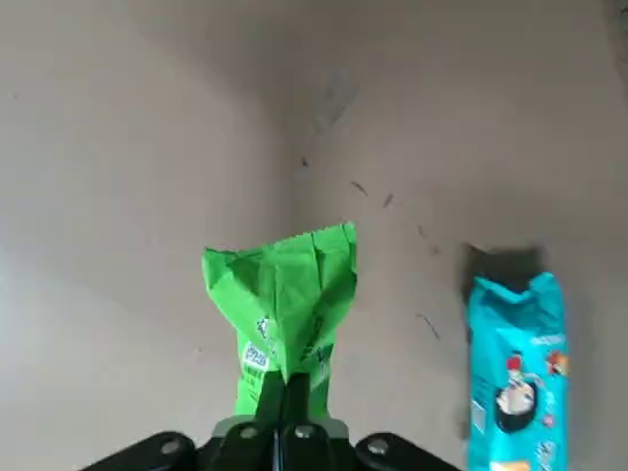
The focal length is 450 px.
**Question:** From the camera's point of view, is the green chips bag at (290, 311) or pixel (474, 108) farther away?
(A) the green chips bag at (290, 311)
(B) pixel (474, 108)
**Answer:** B

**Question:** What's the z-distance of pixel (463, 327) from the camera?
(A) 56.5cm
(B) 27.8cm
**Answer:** B

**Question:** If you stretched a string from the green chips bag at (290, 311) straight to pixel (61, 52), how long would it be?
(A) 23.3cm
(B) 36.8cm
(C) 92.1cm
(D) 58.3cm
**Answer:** A

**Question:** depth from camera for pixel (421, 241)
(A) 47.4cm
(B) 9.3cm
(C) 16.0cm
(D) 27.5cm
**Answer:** D

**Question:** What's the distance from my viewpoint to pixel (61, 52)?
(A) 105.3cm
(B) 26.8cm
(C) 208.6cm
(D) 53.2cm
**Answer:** B

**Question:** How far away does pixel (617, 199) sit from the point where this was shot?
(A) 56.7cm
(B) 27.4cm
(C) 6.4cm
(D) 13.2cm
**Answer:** B

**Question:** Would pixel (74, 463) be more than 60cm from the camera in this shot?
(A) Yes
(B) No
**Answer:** B

